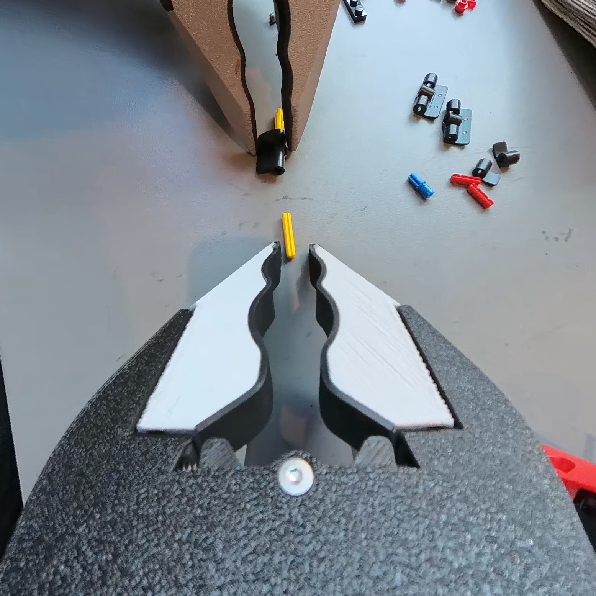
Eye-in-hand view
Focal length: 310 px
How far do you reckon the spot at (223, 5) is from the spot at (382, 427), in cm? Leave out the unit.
15.2

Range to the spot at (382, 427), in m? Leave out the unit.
0.066

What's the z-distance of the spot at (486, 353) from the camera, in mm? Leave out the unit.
151

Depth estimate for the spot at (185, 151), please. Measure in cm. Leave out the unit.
15.9

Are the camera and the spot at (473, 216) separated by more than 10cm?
yes

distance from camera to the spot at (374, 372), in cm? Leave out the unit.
7.6

